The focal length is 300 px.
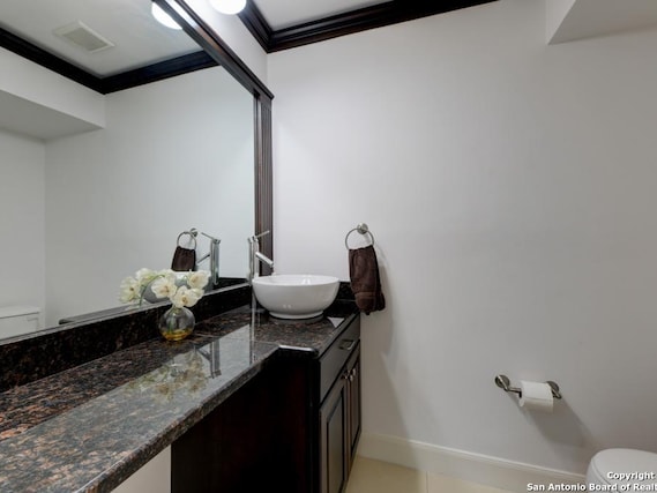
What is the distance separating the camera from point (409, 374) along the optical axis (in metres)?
1.62

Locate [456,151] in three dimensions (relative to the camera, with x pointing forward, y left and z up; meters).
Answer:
(1.54, -0.64, 0.48)

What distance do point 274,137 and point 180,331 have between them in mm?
1253

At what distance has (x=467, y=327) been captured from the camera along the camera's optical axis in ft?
5.06

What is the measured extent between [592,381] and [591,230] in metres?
0.68

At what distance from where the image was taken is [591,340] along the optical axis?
1.42 meters

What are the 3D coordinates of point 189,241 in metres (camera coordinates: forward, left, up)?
(1.31, 0.62, 0.02)

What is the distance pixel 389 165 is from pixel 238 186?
32.4 inches

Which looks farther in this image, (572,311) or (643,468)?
(572,311)

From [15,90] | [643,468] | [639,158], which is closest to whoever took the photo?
[15,90]

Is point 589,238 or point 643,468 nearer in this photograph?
point 643,468

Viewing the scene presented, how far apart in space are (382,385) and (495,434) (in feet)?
1.85

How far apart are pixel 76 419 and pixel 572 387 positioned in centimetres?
185

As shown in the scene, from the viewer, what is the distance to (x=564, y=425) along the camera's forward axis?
1.45 meters

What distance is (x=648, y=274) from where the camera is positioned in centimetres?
136

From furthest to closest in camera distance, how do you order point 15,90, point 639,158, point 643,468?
point 639,158 → point 643,468 → point 15,90

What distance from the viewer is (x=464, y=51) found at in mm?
1539

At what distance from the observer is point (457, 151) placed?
5.05 feet

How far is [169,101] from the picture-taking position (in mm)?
1213

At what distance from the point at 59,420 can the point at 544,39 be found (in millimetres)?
2194

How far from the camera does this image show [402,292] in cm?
163

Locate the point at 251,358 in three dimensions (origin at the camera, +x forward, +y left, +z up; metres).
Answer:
(0.91, 0.24, -0.34)

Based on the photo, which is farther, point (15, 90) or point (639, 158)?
point (639, 158)
